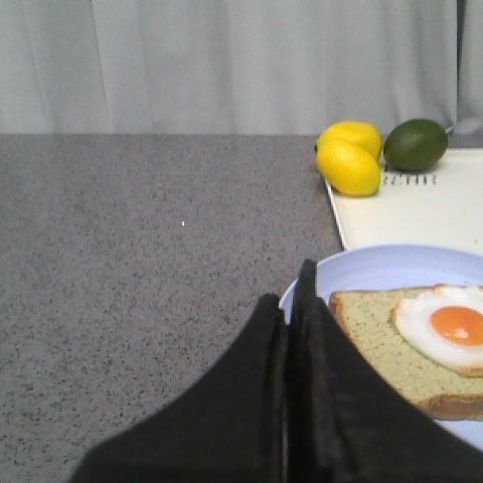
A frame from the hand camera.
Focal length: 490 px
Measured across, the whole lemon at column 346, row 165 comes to 0.053 m.
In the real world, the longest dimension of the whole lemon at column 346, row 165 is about 0.084 m.
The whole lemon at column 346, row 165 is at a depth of 0.544 m.
